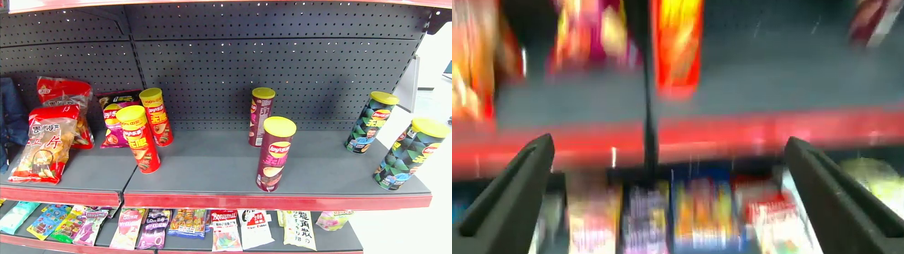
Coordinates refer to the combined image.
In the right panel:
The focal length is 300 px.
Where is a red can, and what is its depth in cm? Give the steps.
Location: (676, 40)
Opposite edges: (653, 43), (700, 43)
Size in the image = 700 - 653 = 47 px
Real size ~ 6.3 cm
Depth = focal length * real size / size in the image = 300 * 6.3 / 47 = 40.2 cm
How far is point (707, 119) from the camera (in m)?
0.371
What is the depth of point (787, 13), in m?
0.588
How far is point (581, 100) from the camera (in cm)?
42.9
